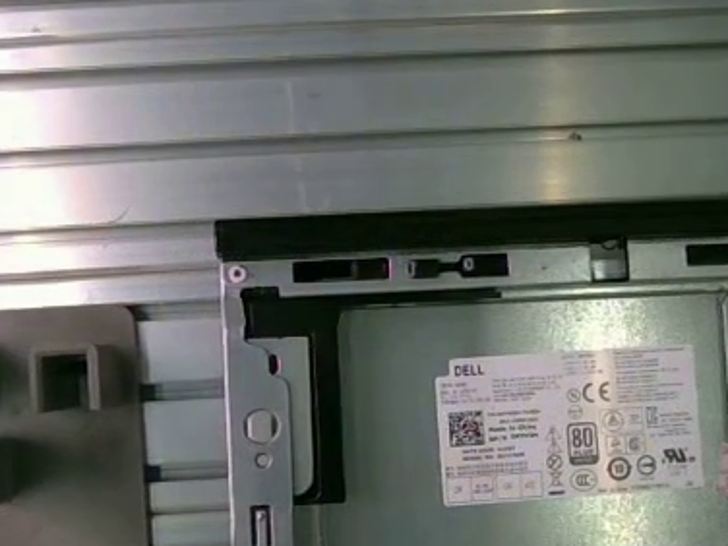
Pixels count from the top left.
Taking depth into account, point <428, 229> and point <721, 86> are 0.275 metres apart.
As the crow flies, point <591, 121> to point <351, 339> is 0.243 metres.
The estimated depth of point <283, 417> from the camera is 0.203 metres.
